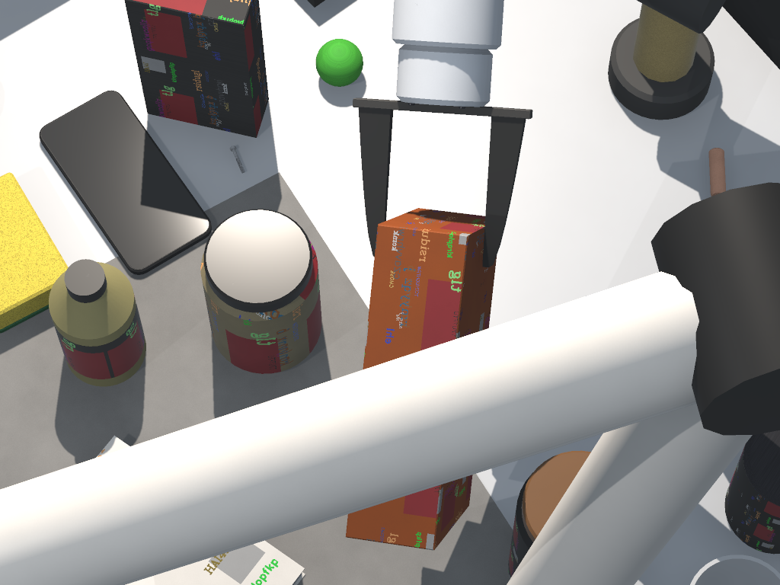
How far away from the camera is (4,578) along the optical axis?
107.1cm

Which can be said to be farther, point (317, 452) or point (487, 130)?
point (487, 130)

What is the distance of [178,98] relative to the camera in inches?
72.12

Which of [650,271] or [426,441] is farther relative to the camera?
[650,271]

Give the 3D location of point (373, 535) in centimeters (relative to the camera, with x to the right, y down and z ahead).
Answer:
(-1.1, 15.9, 146.7)

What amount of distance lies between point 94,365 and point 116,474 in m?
0.67

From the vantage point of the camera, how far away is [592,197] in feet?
6.03

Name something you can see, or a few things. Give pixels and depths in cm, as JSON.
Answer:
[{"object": "ball", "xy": [339, 62], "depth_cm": 184.8}, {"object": "phone", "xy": [125, 182], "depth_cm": 183.2}]

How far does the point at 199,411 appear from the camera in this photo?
1.76 m

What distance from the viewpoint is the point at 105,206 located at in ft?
5.98

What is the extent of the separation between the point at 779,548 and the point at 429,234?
1.426 ft

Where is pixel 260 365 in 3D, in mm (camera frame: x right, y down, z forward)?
(-101, 57, 1747)

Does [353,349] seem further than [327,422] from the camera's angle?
Yes

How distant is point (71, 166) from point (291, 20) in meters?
0.23

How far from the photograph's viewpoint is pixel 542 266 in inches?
71.27

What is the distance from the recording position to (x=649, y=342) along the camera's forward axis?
3.304ft

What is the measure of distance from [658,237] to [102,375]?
31.33 inches

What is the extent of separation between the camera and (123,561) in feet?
3.49
